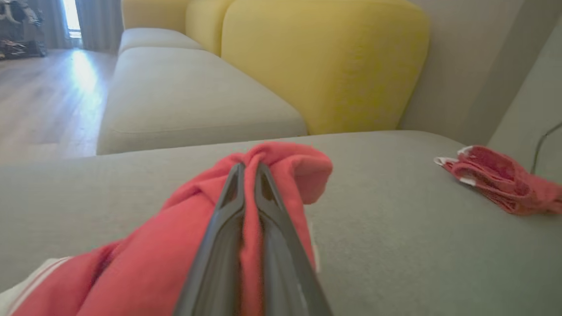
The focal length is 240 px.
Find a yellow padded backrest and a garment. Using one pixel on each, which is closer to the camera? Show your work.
Yellow padded backrest: at (330, 47), depth ≈ 67.4 cm
Garment: at (485, 169), depth ≈ 37.4 cm
Depths: 37.4 < 67.4
Closer: garment
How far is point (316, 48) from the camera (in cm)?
72.2
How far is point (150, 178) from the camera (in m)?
0.330
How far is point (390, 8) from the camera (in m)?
0.597
